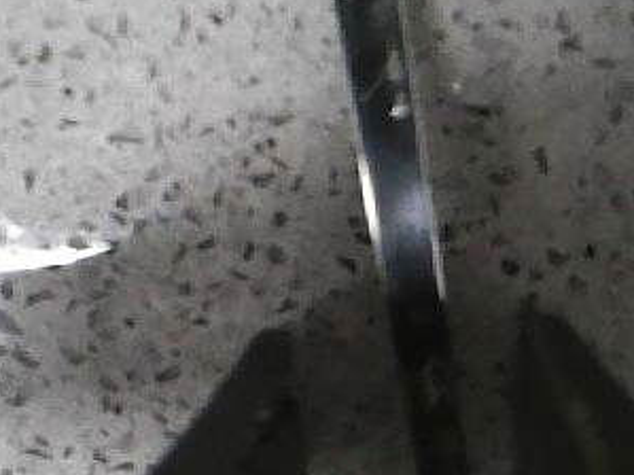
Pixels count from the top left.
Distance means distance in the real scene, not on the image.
The estimated distance from the spot at (56, 132) to the spot at (191, 361) is 3cm.
Along the camera's viewing axis, the spot at (599, 336) is 12cm out.
From where the picture was taken, the spot at (353, 58) is about 12cm away.
